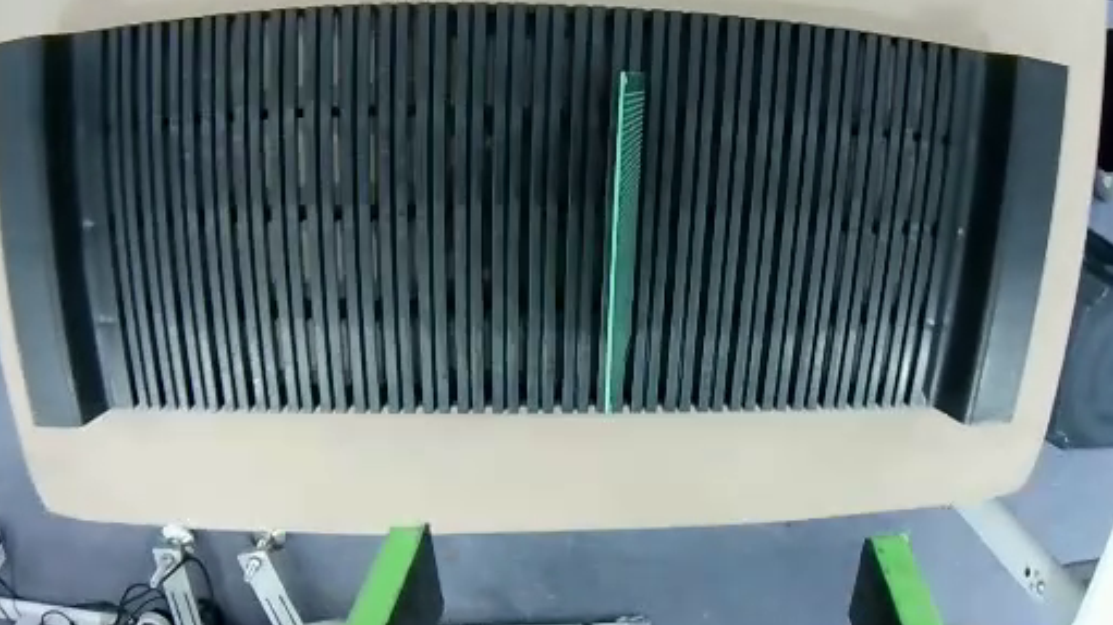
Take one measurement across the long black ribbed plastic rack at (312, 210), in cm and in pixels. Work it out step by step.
Actual size: about 17.8 cm
Edges: (528, 7), (529, 410)
Size in pixels = sqrt((529 - 528)^2 + (410 - 7)^2) = 403 px
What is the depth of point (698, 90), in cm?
31.8
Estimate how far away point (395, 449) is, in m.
0.37
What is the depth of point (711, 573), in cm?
154.0
